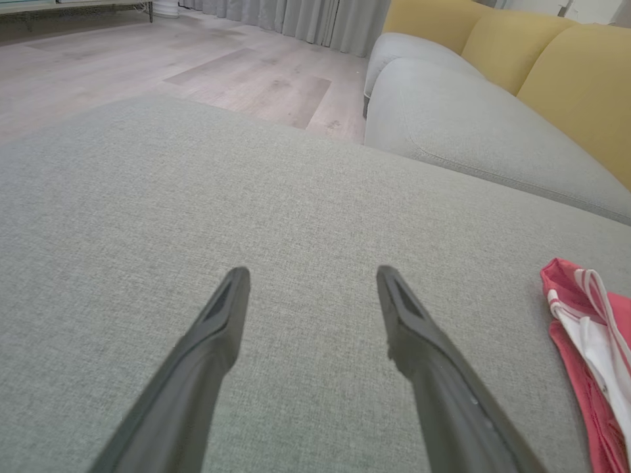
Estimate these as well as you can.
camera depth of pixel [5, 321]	158mm
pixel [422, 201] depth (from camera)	330mm
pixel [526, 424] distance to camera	173mm
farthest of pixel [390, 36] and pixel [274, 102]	Pixel [390, 36]
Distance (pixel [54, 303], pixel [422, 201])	308mm
